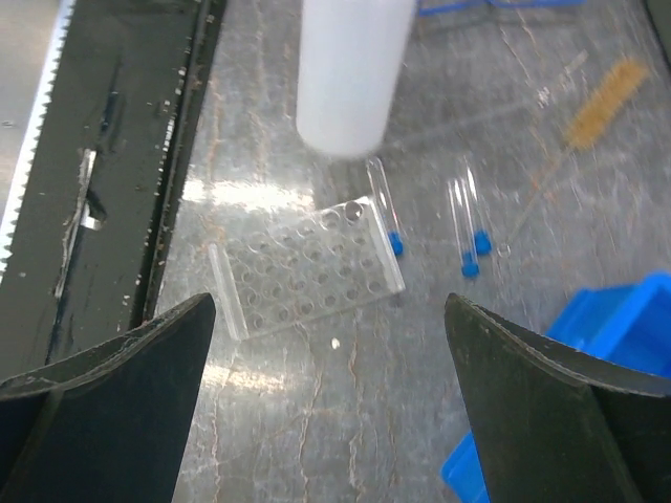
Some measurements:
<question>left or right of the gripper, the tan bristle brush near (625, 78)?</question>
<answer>Right</answer>
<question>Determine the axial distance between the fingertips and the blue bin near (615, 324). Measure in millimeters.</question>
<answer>44 mm</answer>
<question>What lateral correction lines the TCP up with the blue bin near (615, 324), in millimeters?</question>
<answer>Right: 173 mm</answer>
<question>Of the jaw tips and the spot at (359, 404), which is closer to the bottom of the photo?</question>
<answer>The spot at (359, 404)</answer>
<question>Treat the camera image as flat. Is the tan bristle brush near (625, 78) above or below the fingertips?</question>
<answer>Above</answer>
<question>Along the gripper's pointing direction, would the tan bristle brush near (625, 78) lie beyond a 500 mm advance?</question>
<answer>No</answer>
